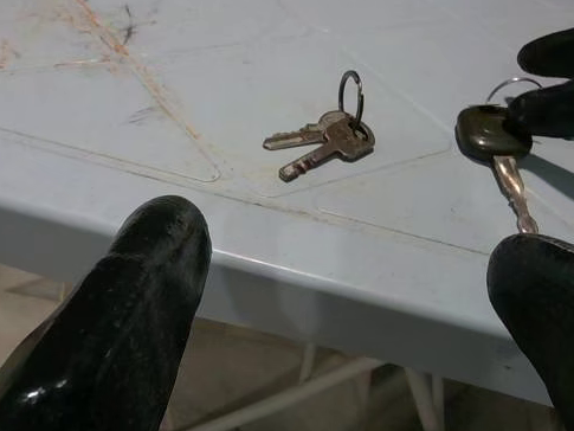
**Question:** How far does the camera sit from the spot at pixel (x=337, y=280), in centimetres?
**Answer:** I'd say 16.1 centimetres.

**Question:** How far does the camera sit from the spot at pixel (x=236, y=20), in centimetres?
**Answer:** I'd say 27.5 centimetres.

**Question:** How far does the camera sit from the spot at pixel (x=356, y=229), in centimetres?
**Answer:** I'd say 17.7 centimetres.

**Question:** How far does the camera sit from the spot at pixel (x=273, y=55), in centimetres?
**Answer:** I'd say 25.4 centimetres.

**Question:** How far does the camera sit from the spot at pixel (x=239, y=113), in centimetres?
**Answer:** I'd say 21.6 centimetres.

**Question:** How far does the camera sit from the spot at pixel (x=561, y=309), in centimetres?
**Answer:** I'd say 7.4 centimetres.

